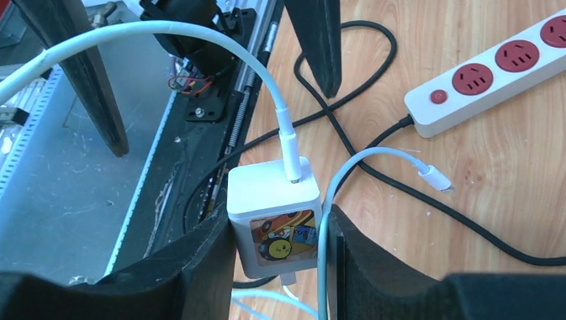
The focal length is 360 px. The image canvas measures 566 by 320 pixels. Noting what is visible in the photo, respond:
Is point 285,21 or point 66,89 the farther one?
point 66,89

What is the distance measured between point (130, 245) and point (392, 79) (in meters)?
0.399

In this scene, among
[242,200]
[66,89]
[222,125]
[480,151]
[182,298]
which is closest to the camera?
[182,298]

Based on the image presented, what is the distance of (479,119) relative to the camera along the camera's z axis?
359mm

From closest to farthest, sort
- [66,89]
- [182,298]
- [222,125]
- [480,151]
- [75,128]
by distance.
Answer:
[182,298], [480,151], [222,125], [75,128], [66,89]

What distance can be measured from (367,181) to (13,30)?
10.673 ft

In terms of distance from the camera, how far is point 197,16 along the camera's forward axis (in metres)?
0.443

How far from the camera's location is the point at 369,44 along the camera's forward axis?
45.6cm

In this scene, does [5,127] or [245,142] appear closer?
[245,142]

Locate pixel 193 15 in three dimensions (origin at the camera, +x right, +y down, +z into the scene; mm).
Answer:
(-107, -174, 440)

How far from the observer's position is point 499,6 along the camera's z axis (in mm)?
400

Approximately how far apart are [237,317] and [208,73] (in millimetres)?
330

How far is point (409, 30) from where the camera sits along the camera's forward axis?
0.439m

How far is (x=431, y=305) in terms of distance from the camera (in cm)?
4.0

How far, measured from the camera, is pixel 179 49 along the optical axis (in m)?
0.483

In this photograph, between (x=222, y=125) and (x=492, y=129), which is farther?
(x=222, y=125)

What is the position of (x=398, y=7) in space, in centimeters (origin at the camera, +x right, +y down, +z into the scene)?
(14.9, -19.6, 46.1)

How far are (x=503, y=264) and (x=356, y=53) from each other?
294 millimetres

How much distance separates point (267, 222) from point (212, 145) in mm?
391

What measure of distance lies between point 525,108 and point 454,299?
384mm

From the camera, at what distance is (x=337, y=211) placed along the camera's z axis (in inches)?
5.18

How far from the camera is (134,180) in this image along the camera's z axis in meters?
0.538

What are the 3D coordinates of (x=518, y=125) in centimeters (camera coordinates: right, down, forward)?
(22.9, -3.4, 34.0)
